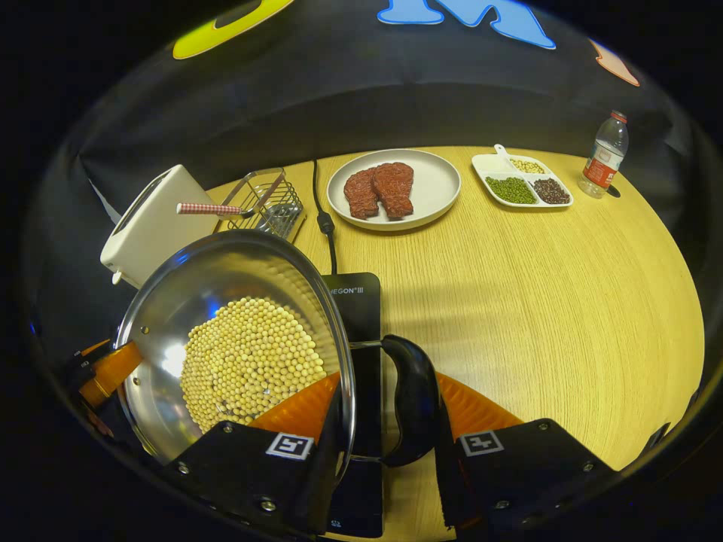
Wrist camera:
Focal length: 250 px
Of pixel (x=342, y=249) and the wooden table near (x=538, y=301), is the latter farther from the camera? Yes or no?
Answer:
No
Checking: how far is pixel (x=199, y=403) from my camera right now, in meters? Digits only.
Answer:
0.157
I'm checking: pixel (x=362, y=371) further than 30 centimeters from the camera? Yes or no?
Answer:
No
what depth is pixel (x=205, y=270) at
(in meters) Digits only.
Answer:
0.199
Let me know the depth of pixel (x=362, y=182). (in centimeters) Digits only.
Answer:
36.1
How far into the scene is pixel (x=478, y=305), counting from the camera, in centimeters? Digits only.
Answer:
23.8
